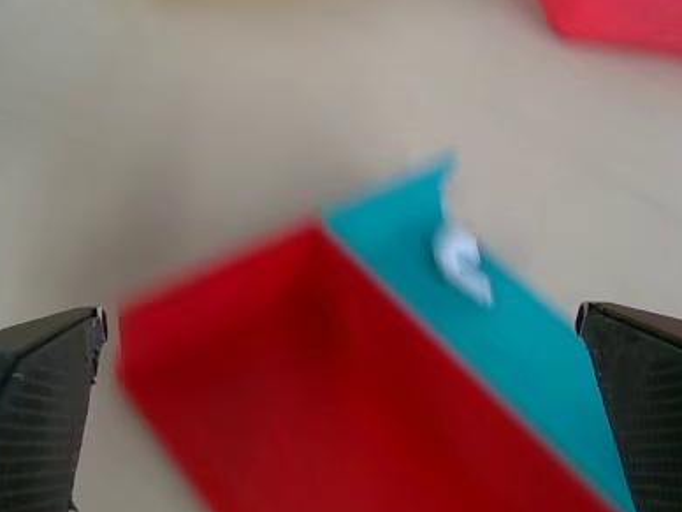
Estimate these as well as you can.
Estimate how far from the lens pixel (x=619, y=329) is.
3.7in.
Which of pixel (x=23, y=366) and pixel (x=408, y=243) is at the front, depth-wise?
Pixel (x=23, y=366).
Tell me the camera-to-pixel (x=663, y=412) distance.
3.2in.
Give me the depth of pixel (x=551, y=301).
11.3in.
